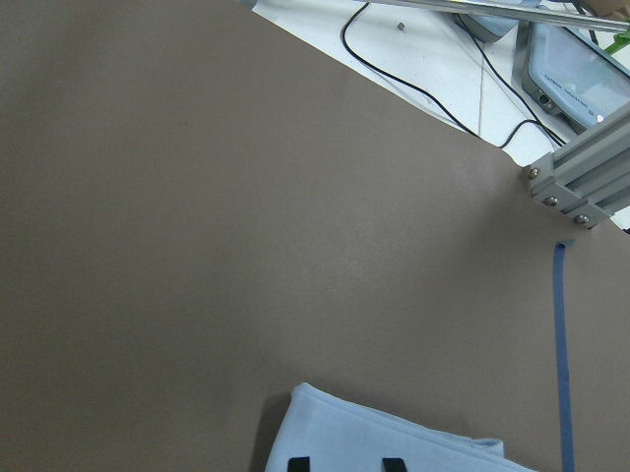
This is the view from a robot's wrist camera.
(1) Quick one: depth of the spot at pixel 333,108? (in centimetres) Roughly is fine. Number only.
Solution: 31
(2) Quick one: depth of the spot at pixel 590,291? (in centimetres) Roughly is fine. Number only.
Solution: 35
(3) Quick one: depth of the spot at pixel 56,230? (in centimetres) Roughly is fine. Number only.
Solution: 20
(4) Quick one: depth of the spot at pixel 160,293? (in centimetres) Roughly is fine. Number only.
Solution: 21
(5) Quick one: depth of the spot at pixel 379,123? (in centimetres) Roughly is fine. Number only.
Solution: 32
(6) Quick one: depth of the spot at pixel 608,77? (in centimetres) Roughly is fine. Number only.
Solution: 75
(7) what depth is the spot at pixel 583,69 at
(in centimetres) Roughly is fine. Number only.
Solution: 72
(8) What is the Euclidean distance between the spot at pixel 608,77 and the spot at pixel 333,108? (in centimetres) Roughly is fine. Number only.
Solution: 67
